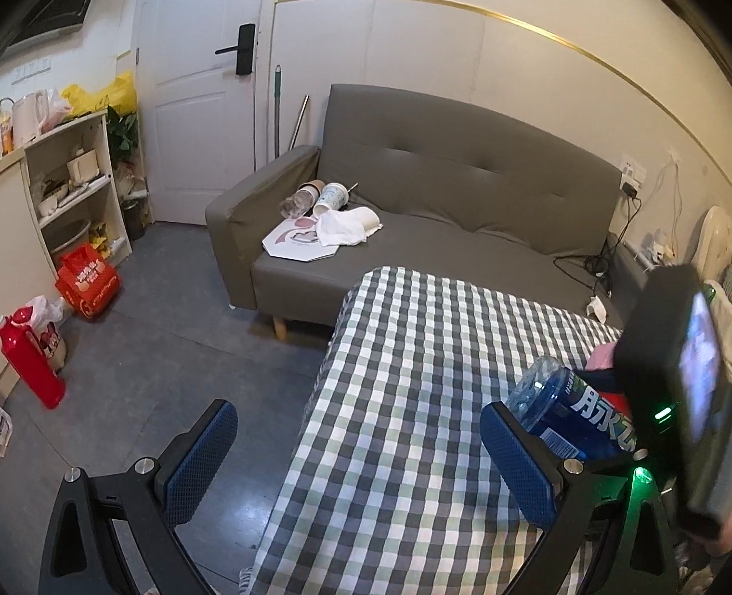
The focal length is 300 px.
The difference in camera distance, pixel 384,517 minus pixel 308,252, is -60.3 centimetres.
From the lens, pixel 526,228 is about 95.5 centimetres away.
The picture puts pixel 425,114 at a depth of 86.2 centimetres.
